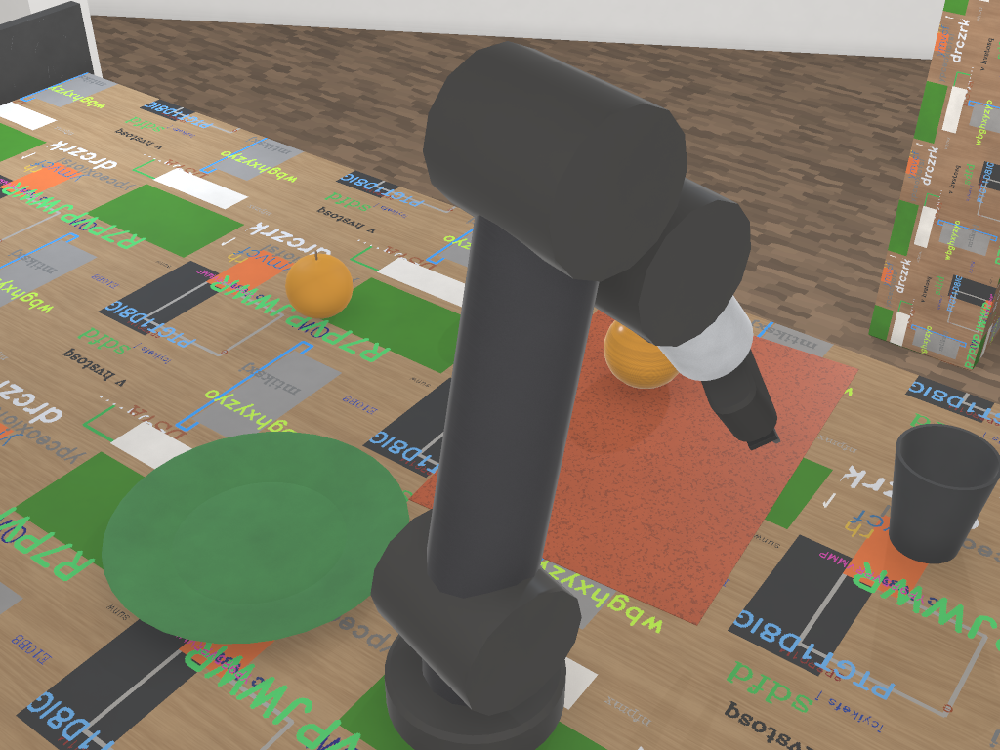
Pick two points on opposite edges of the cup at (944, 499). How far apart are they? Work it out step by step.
Physical size ≈ 11.2 cm
Opposite edges: (939, 562), (950, 426)
Size in the image = √((950 - 939)² + (562 - 426)²) = 136 px
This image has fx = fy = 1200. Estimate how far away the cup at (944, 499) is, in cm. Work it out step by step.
Distance from the camera = focal length × physical size / size in the image = 1200 × 11.2 / 136 = 98.8 cm
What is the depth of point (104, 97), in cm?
172.9
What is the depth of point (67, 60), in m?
1.77
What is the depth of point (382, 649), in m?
0.91
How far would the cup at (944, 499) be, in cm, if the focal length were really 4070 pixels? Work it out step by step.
Distance from the camera = focal length × physical size / size in the image = 4070 × 11.2 / 136 = 335.2 cm
